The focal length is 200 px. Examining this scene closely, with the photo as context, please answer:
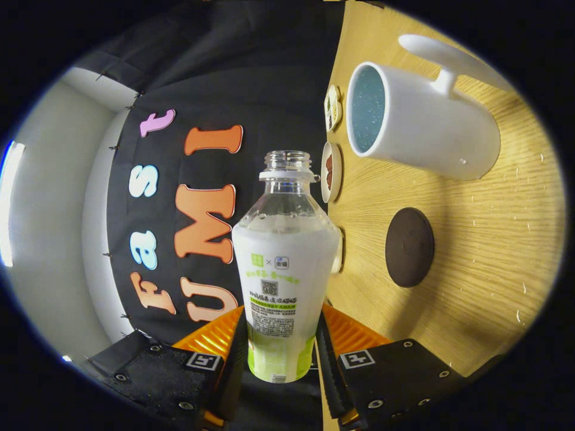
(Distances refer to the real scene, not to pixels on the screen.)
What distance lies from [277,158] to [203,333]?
0.410 ft

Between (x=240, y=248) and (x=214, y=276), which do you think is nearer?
(x=240, y=248)

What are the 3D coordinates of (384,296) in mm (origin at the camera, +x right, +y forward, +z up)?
(124, 207, -116)

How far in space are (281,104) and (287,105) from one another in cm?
2.9

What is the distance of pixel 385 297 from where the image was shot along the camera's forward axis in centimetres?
20.4

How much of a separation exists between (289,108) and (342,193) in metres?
0.60

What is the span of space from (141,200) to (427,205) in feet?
3.74

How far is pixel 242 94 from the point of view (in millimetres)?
803

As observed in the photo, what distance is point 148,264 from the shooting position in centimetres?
81.9

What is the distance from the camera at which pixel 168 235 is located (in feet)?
2.62

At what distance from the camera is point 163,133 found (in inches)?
33.32

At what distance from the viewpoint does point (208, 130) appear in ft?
2.65

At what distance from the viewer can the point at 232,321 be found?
0.11m

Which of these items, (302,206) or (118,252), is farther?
(118,252)

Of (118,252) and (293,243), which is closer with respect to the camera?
(293,243)

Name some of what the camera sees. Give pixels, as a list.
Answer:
- white cup (420, 123)
- wooden table (498, 251)
- clear plastic bottle (284, 263)
- dark round coaster (409, 246)
- bright light strip (7, 204)

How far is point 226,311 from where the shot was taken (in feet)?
2.50

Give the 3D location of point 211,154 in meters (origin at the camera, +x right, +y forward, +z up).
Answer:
(-0.334, 0.790, 0.317)
